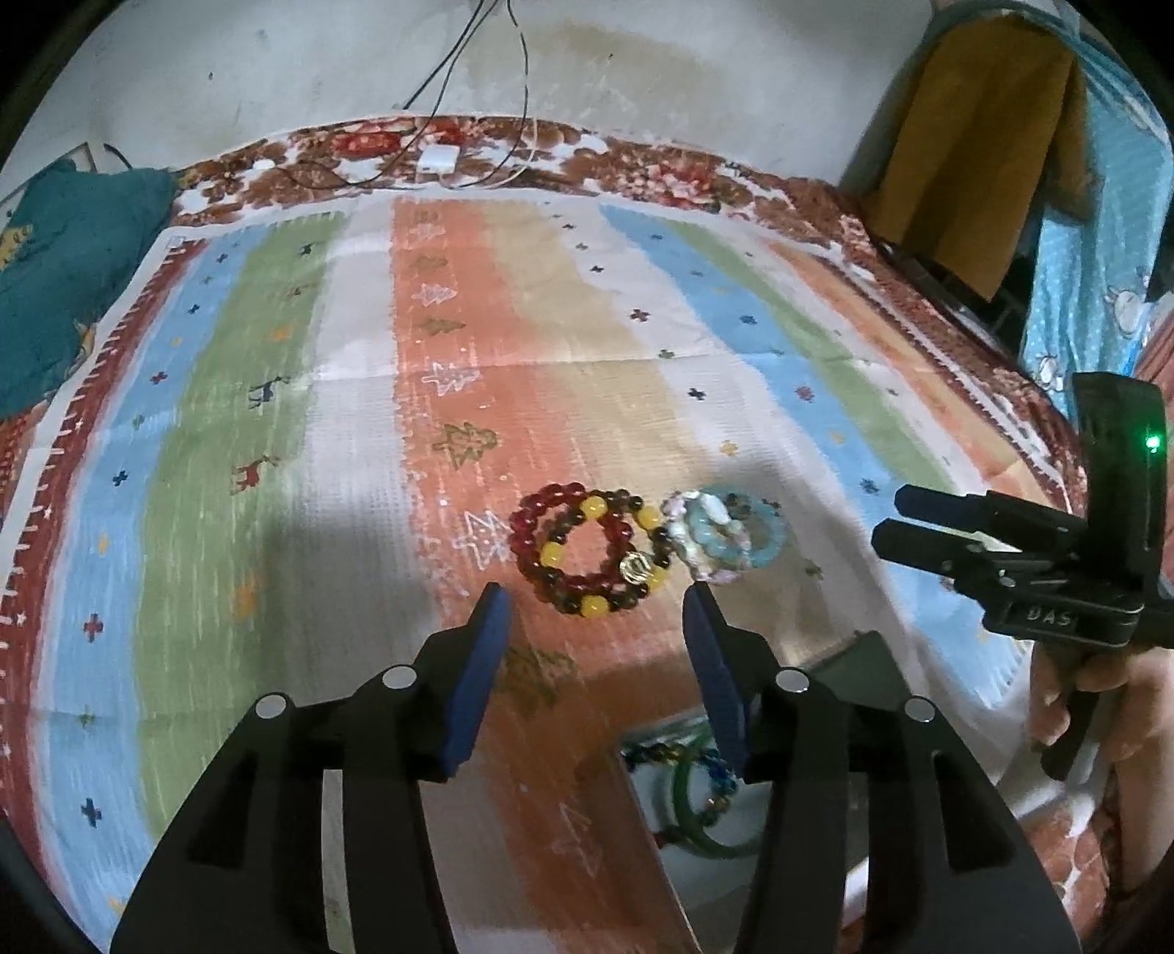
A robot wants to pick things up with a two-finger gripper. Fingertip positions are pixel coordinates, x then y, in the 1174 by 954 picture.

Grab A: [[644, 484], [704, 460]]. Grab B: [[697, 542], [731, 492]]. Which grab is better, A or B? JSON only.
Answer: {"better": "B", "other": "misses"}

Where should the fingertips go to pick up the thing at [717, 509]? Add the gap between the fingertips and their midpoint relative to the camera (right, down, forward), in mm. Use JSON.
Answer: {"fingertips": [[693, 523], [725, 500]], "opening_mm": 35, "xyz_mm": [75, 17, 286]}

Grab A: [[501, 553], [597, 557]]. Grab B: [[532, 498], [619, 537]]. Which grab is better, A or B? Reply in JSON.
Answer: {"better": "A", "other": "misses"}

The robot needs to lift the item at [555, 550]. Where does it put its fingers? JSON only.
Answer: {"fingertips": [[520, 547], [579, 556]]}

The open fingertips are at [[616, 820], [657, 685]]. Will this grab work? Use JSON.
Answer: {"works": true}

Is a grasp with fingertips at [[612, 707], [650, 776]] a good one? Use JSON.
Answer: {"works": true}

